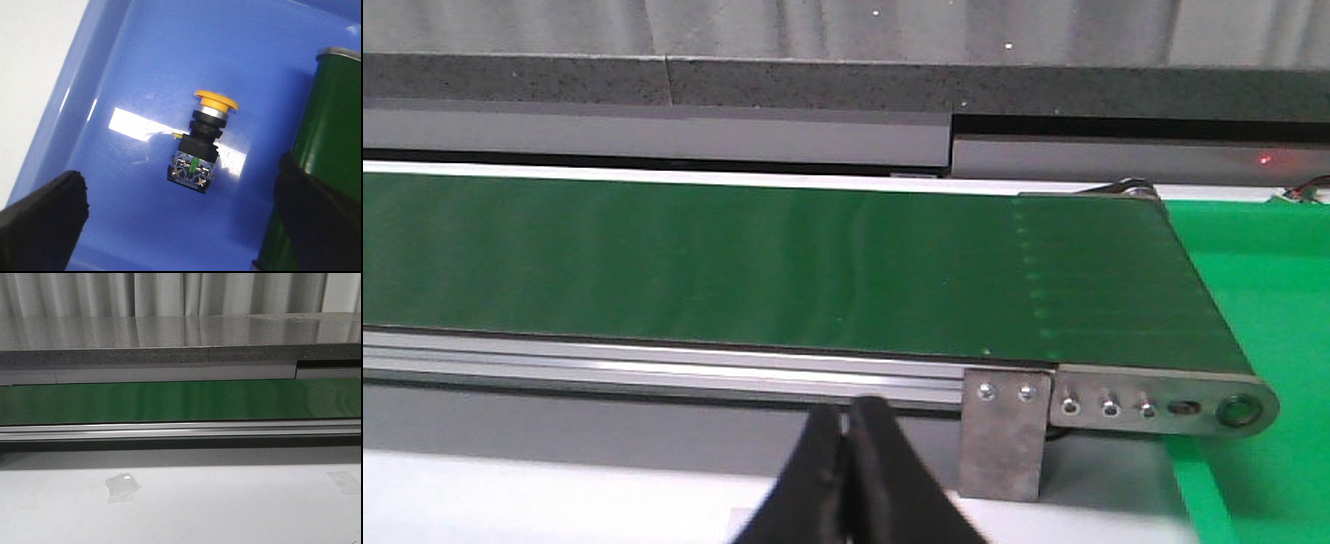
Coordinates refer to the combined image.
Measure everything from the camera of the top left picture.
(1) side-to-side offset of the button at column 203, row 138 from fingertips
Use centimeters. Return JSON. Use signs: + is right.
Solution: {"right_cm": 1.9}
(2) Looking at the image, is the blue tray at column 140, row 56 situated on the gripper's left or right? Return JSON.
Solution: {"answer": "left"}
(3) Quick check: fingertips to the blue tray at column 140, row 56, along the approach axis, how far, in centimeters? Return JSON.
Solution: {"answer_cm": 15.5}
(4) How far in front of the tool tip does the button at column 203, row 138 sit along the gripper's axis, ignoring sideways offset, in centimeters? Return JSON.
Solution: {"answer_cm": 10.2}
